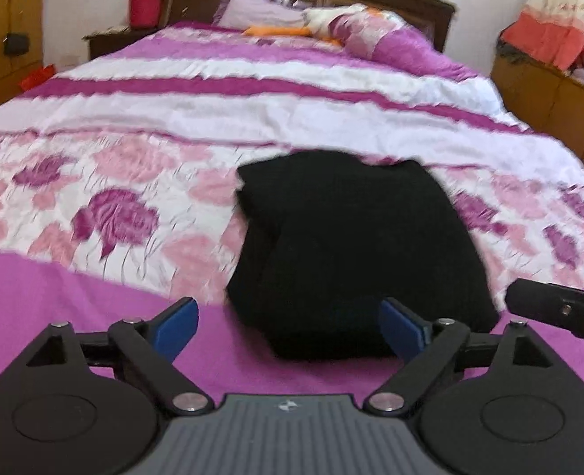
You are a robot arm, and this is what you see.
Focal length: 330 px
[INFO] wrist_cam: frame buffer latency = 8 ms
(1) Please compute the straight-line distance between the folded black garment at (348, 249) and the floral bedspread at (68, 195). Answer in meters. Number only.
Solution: 0.293
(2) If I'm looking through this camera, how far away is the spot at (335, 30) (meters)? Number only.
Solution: 1.264
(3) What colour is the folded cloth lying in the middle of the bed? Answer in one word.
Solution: Black
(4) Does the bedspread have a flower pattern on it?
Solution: Yes, it does.
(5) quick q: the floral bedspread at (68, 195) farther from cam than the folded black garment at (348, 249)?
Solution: Yes.
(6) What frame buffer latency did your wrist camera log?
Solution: The logged frame buffer latency was 8 ms.
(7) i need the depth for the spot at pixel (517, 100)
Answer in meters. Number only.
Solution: 1.790
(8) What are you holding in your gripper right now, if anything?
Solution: I'm not holding anything; my gripper fingers are open and empty.
